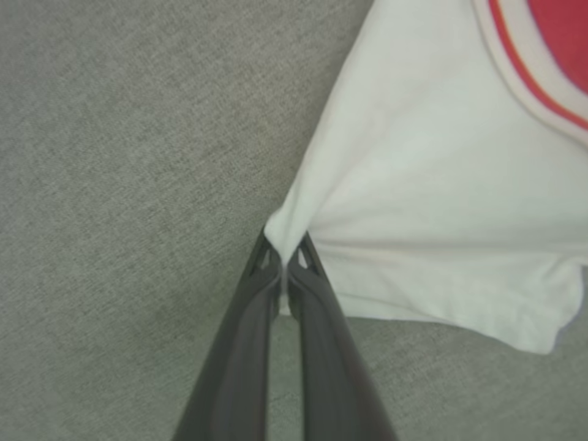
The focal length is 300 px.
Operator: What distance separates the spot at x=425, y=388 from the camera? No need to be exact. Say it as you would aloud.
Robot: One hundred twenty-three millimetres
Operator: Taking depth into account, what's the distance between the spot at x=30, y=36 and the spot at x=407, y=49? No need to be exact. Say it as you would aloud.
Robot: One hundred forty-four millimetres
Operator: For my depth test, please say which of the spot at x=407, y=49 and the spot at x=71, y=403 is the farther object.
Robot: The spot at x=71, y=403
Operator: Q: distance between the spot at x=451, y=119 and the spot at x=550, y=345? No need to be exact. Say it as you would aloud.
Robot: Ninety-seven millimetres
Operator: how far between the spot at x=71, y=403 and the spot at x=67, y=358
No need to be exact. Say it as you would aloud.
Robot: Twenty-three millimetres
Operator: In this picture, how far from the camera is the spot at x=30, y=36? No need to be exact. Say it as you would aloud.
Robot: One hundred four millimetres
